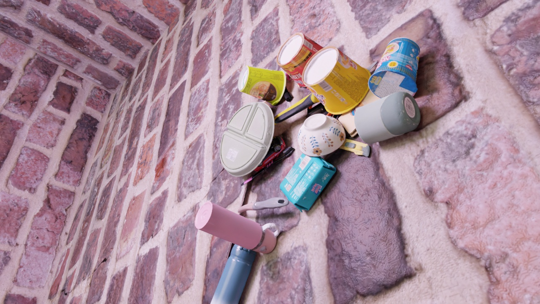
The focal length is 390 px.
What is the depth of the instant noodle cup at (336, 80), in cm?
91.5
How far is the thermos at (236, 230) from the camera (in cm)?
89.0
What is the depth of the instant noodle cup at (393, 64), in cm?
81.8
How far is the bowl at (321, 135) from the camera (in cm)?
89.8
